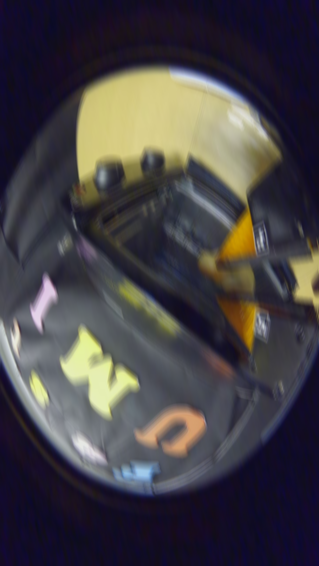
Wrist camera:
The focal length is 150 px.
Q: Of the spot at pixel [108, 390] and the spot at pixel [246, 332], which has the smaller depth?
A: the spot at pixel [246, 332]
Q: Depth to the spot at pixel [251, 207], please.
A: 6.1cm
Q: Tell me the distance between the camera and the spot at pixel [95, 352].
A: 49.1cm
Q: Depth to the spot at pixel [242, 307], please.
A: 9.1cm
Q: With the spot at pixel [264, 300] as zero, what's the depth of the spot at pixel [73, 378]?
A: 34.2cm
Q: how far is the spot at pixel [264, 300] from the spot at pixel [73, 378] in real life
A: 79.1cm
